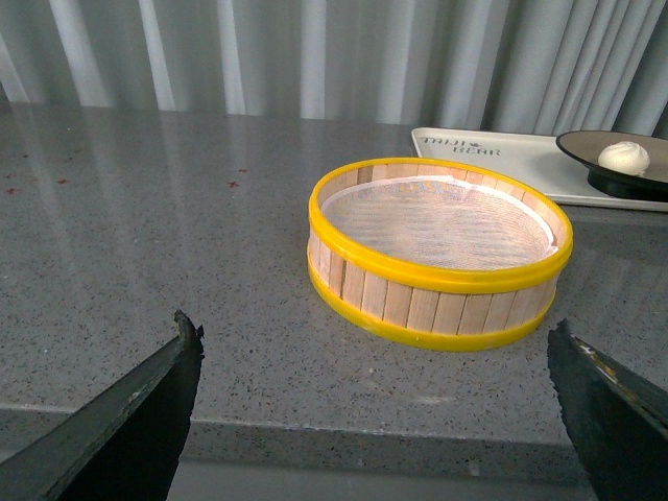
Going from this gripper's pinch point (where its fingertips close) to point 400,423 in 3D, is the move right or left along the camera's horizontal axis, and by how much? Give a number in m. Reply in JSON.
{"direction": "right", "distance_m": 0.031}

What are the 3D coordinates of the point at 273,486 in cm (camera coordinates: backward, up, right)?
(-25.0, -13.9, -3.6)

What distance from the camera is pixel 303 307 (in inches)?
13.13

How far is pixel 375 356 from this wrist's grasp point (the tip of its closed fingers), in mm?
199

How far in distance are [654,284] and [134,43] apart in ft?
2.886

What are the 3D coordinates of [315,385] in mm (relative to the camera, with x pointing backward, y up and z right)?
(-269, -83, -11)

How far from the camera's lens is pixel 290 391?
0.868 feet

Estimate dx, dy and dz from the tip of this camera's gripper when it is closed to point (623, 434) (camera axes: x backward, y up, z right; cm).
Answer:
(2.5, -1.2, 4.5)

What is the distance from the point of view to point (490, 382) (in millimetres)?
279

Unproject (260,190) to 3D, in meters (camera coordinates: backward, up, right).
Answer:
(-0.518, 0.082, -0.090)

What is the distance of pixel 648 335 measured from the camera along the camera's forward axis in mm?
331

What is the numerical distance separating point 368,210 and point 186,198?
22.2 cm

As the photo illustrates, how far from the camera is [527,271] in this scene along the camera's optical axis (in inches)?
11.03

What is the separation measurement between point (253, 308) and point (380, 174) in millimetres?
207

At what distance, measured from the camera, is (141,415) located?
0.072m

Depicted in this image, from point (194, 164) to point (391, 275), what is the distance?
41.1cm

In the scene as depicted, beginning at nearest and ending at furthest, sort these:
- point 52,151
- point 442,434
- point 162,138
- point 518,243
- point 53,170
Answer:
point 442,434, point 518,243, point 53,170, point 52,151, point 162,138

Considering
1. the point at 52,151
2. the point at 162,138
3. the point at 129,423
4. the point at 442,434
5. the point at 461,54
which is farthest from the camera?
the point at 461,54

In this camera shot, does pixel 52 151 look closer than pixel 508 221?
No

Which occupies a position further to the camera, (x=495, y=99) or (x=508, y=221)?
(x=495, y=99)

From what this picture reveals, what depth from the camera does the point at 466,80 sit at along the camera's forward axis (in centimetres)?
75.4

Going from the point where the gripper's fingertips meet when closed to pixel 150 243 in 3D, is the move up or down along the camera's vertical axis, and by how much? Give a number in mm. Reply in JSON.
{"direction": "up", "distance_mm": 34}

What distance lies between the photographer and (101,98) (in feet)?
2.628

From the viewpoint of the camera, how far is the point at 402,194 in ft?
1.472

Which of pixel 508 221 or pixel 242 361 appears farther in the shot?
pixel 508 221

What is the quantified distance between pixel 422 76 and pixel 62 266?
0.661m

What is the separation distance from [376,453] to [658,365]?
22.3cm
